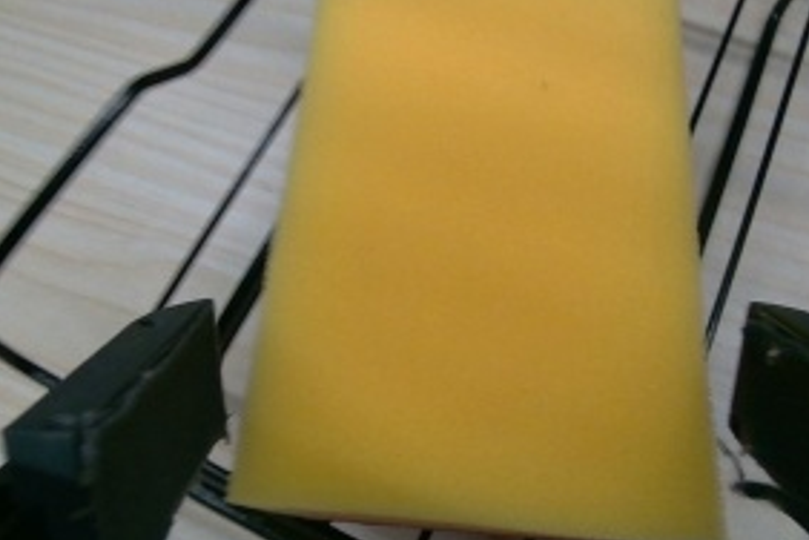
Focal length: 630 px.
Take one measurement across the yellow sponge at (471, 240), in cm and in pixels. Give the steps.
True span ≈ 7.1 cm
Edge pixels: (279, 230), (695, 253)
Span in pixels = √((695 − 279)² + (253 − 230)²) = 417 px
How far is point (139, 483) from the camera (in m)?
0.069
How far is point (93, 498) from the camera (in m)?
0.061
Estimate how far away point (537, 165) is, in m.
0.111
